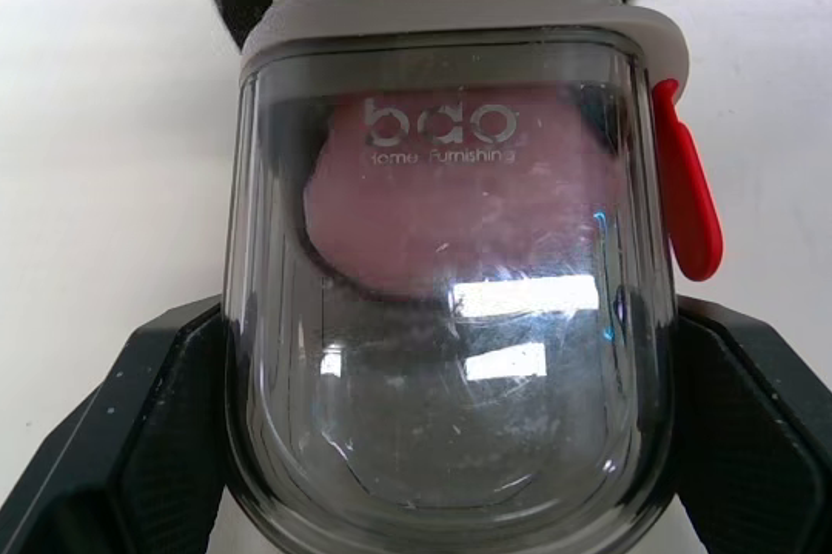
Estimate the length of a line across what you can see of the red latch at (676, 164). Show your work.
Physical size ≈ 3.2 cm
Opposite edges: (655, 86), (708, 279)
Apparent size = √((708 - 655)² + (279 - 86)²) = 200 px
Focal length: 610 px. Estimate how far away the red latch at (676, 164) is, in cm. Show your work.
Depth = focal length · physical size / apparent size = 610 · 3.2 / 200 = 9.8 cm
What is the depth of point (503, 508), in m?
0.08
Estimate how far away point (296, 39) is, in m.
0.09
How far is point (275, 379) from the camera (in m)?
0.08
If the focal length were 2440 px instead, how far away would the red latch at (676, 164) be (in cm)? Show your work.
Depth = focal length · physical size / apparent size = 2440 · 3.2 / 200 = 39.0 cm
